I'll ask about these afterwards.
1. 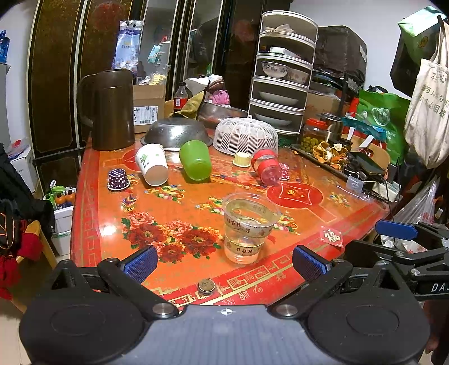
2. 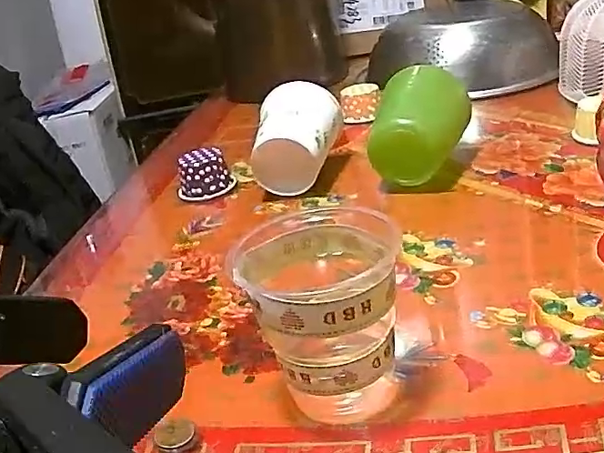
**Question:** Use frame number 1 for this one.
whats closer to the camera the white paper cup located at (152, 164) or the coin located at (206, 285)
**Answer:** Should be the coin.

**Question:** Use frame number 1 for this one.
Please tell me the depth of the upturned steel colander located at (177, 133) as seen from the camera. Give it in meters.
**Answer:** Estimated at 0.604m.

